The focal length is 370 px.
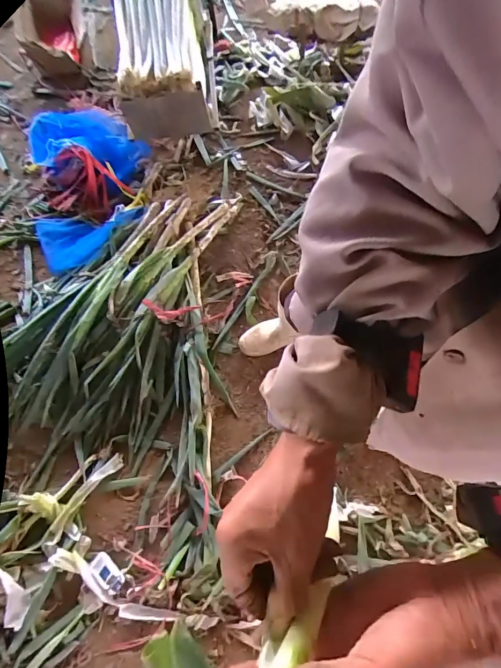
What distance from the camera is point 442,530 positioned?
1.14 m

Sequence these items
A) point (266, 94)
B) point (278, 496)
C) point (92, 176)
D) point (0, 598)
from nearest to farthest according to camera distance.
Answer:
1. point (278, 496)
2. point (0, 598)
3. point (92, 176)
4. point (266, 94)

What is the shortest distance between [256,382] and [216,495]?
0.40 m

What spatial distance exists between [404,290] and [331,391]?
9.0 cm

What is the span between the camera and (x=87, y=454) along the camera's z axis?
1.26 m

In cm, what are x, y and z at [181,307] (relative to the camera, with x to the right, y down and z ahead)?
(-24.5, -9.4, 130.8)

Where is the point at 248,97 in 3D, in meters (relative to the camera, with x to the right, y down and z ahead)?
(-0.011, -1.115, 1.735)

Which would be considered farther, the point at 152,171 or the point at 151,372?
the point at 152,171

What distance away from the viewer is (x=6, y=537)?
1.18 meters

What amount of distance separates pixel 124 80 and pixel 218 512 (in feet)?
4.78

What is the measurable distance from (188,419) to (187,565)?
44.3 centimetres

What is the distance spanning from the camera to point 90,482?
1.22 m

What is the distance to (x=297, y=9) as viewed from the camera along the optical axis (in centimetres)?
145.5

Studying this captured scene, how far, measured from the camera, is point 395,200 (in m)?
0.27

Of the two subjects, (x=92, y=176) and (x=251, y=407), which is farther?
(x=92, y=176)

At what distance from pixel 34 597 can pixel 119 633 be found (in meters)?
0.29

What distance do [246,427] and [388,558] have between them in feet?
1.91

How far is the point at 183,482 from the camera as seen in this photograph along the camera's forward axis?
1.21m

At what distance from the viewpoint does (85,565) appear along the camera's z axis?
116.9 cm

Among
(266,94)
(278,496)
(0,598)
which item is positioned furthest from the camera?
(266,94)

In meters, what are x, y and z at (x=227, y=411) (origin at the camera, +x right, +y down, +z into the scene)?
(-0.079, 0.269, 1.279)

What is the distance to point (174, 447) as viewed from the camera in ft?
4.11

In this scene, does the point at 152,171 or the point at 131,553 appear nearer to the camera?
the point at 131,553
